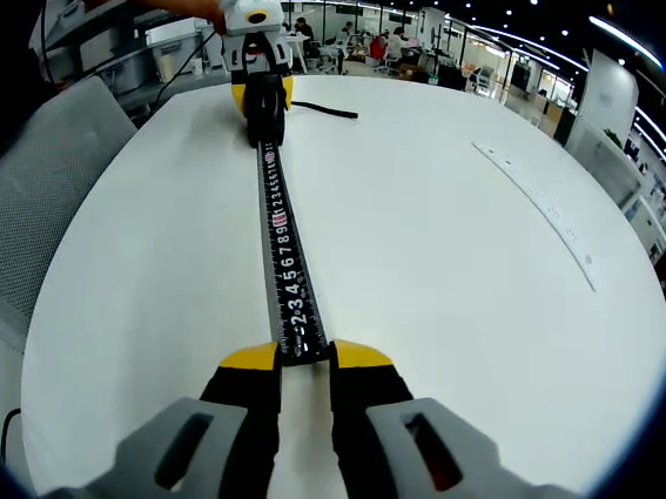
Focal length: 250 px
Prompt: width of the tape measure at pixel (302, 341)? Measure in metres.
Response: approx. 0.026 m

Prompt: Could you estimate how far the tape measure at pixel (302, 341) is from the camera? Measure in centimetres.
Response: approx. 12.0 cm

